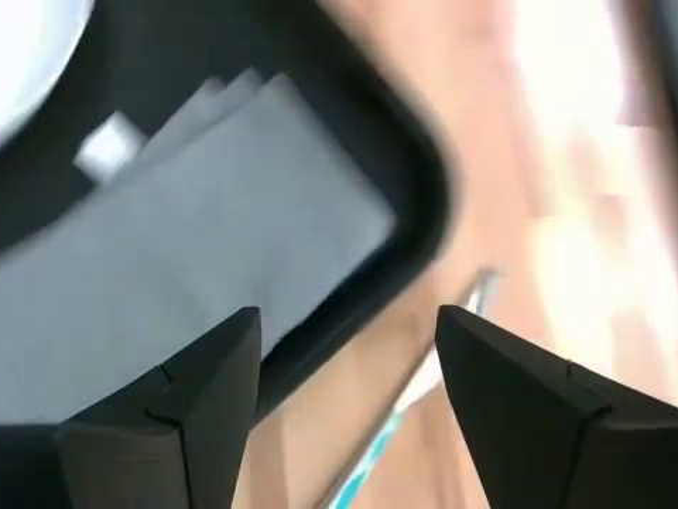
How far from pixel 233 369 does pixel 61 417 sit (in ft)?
0.616

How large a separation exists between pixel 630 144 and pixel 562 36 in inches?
3.82

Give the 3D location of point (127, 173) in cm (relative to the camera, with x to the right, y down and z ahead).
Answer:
(-11.5, -4.4, 24.3)

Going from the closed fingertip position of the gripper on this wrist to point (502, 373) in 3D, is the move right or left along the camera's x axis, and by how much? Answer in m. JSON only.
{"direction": "right", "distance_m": 0.022}

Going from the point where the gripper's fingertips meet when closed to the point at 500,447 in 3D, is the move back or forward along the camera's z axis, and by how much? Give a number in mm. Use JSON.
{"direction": "back", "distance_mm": 30}

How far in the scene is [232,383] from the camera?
80 millimetres

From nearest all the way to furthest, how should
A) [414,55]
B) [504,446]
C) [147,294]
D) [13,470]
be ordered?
[13,470]
[504,446]
[147,294]
[414,55]

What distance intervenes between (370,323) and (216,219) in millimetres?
107

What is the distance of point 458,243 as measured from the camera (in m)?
0.297

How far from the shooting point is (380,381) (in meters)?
0.264

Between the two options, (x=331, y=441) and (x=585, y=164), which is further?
(x=585, y=164)

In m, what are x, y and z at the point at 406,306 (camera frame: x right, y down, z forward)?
(0.040, 0.031, 0.278)

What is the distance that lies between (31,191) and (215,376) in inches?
8.56

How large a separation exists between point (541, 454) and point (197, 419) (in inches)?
1.97

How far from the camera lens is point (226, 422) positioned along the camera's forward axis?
0.077 m

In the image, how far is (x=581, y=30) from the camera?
0.362 meters

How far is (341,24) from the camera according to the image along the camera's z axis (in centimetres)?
29.3

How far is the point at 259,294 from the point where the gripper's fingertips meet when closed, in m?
0.157

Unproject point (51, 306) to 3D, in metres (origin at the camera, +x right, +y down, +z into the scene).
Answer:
(-0.144, 0.026, 0.222)

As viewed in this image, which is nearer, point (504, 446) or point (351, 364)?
point (504, 446)

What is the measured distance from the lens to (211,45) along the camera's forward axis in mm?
274

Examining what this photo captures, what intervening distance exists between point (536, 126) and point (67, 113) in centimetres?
30.1

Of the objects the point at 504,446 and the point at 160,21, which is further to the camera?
the point at 160,21

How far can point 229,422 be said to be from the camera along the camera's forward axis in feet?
0.260

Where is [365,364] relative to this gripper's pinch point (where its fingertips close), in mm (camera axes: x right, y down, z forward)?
(10, 44, 154)

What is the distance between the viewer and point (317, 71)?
292 mm

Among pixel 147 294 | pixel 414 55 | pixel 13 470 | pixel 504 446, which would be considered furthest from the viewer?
pixel 414 55
